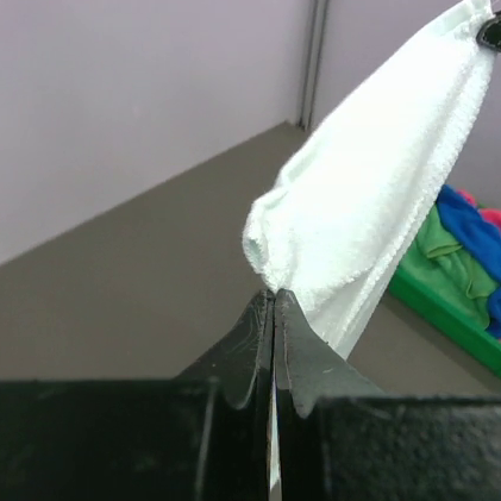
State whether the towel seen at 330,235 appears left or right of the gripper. right
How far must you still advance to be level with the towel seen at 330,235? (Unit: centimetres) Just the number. 3.6
